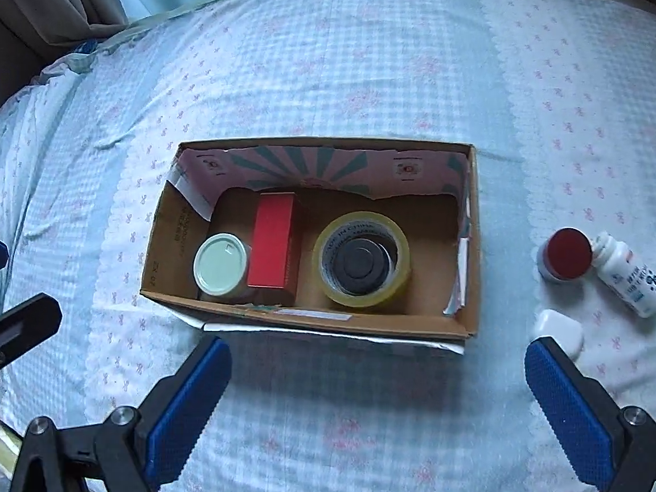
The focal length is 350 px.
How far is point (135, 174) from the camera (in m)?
0.454
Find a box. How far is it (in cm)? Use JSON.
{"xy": [423, 184], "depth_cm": 35.5}
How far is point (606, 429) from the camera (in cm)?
6.0
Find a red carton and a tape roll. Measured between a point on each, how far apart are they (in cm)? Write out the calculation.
Red carton: pixel (278, 236), depth: about 34.9 cm
Tape roll: pixel (363, 249), depth: about 32.7 cm
Offset in the image plane: about 8.9 cm
Depth offset = 34.9 - 32.7 = 2.2 cm
Distance = sqrt(offset in the image plane^2 + depth offset^2) = sqrt(8.9^2 + 2.2^2) = 9.2 cm
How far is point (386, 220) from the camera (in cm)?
33.8
